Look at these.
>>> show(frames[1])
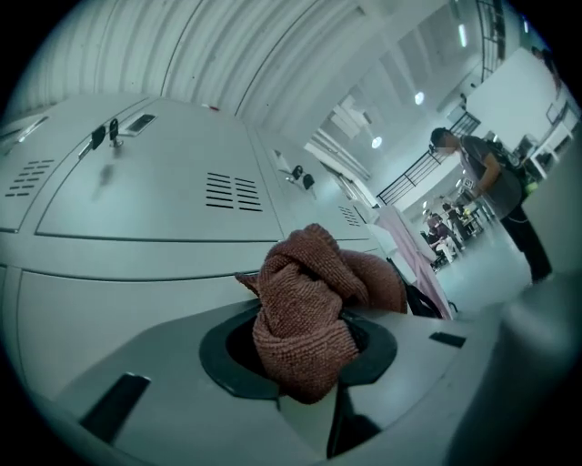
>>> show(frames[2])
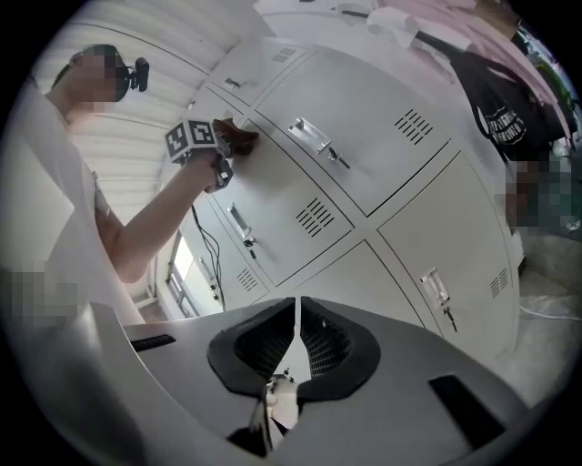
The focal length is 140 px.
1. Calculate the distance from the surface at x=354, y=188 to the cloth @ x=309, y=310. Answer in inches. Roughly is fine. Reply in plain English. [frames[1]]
I get 184 inches.
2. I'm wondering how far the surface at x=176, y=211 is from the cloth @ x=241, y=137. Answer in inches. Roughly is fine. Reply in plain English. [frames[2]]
That's roughly 10 inches.
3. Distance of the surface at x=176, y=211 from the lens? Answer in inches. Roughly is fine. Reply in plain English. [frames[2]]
8 inches.
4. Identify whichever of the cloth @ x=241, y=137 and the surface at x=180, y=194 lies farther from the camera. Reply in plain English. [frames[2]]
The cloth @ x=241, y=137 is more distant.
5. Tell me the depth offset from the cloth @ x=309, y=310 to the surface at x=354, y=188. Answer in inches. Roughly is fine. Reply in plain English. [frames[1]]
Around 156 inches deeper.
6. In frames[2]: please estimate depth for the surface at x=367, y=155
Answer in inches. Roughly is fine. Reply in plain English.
That's 9 inches.
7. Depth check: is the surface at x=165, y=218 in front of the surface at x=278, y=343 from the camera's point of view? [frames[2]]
No
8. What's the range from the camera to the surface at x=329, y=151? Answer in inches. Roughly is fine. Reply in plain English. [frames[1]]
Around 139 inches.
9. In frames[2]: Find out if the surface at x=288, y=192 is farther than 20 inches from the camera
No
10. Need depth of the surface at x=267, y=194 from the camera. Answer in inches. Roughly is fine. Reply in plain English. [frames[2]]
13 inches from the camera.
